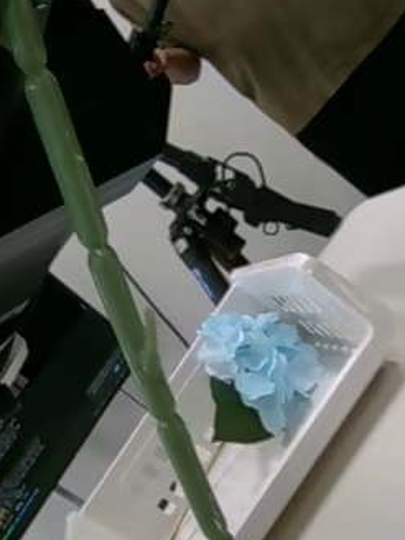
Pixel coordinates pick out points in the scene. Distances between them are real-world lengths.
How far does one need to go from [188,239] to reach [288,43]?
536 mm

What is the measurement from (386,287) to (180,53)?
106.0cm

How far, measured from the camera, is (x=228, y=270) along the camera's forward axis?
1.14 metres

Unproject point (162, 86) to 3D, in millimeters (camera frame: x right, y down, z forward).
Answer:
(-10, -45, 168)

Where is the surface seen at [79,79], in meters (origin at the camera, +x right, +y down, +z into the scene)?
(-0.029, -0.045, 0.159)

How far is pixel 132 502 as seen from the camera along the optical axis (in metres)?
0.74

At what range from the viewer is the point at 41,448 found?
1.91m

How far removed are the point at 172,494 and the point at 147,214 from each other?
5.232 feet

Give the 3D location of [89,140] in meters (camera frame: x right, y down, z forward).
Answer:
(-0.026, -0.030, 0.155)

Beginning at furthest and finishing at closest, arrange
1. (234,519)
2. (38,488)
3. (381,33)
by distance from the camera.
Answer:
(38,488) → (381,33) → (234,519)

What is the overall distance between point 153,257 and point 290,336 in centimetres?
163.4

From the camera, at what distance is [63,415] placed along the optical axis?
1.97 m

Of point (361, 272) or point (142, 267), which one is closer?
point (361, 272)

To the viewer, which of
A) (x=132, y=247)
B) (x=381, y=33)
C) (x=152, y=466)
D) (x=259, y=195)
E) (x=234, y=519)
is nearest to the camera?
(x=234, y=519)

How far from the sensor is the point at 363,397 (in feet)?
1.85

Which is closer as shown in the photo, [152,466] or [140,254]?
[152,466]

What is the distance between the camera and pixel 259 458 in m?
0.66

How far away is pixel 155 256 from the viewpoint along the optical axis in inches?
89.76

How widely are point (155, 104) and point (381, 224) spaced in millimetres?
712

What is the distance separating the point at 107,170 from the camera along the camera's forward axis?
15.4 centimetres

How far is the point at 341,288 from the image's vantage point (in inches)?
21.27

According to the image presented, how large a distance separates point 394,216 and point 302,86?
66.7 centimetres
